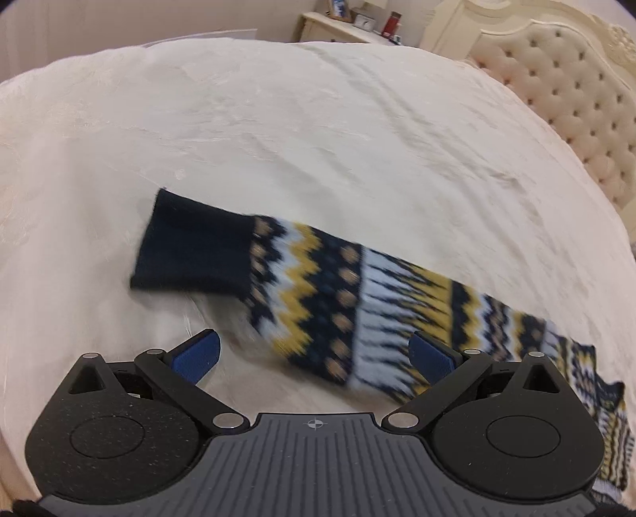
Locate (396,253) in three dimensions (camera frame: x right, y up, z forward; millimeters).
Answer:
(70, 9, 247)

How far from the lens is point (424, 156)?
36.7 cm

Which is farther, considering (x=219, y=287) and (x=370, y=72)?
(x=370, y=72)

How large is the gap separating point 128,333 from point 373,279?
16.1 cm

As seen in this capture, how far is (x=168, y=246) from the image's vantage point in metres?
0.159

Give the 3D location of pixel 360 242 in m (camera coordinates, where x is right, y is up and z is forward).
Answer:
(0.036, 0.017, 0.235)

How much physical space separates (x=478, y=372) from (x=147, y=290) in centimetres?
16.7

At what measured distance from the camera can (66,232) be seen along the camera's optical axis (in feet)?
0.476

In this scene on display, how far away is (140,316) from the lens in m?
0.144

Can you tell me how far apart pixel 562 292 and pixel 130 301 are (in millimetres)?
556

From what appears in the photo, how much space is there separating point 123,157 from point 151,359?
7.25 inches

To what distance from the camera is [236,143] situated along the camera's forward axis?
0.759ft

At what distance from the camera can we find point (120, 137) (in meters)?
0.197

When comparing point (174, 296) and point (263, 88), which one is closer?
point (174, 296)

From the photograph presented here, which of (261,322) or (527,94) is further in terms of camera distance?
(527,94)

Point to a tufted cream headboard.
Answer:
[565,103]

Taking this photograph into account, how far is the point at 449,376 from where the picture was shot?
7.6 cm

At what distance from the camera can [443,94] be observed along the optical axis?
551 mm
